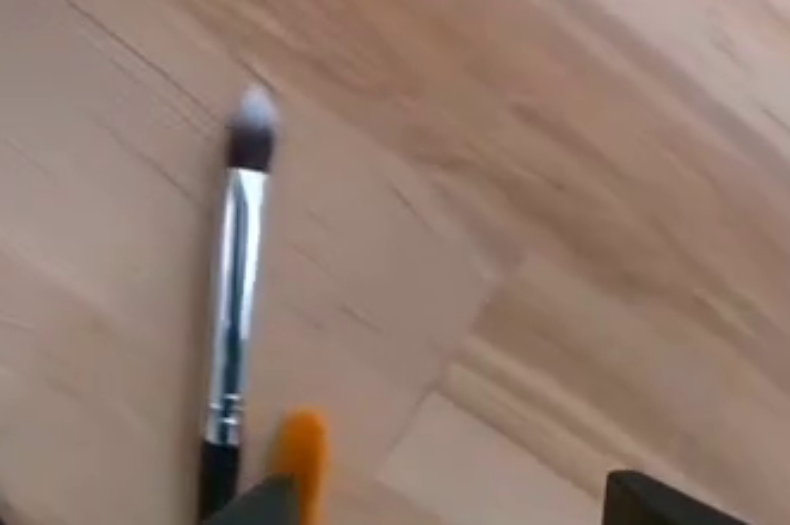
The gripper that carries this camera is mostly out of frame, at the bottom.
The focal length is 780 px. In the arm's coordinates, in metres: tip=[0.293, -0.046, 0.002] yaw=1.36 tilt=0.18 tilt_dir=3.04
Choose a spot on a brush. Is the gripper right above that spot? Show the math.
Brush: pixel (251, 127)
Going straight down, the gripper lands at: (460, 466)
Error right in the image ≈ -0.031 m
Error up in the image ≈ 0.052 m
Image right, in the arm's axes = (cos(yaw), sin(yaw)) = (cos(1.36), sin(1.36)) = (0.209, 0.978)
Image up, in the arm's axes = (-sin(yaw), cos(yaw)) = (-0.978, 0.209)
Move = error right × image right + error up × image up = -0.031 × (0.209, 0.978) + 0.052 × (-0.978, 0.209) = (-0.057, -0.019) m
New position = tip + move = (0.293, -0.046) + (-0.057, -0.019) = (0.236, -0.065) m
Distance to move = √((-0.057)² + (-0.019)²) = 0.060 m
Lined up (within 0.02 m)? 0.060 ≥ 0.02, so no
